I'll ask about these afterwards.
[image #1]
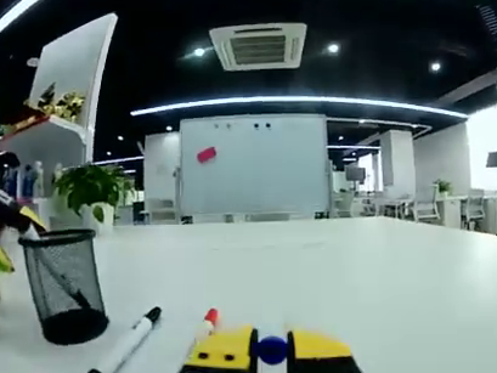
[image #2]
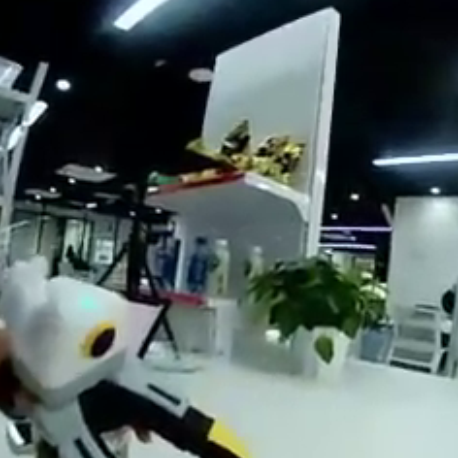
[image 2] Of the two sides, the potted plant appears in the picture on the right.
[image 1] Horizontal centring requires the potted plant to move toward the right.
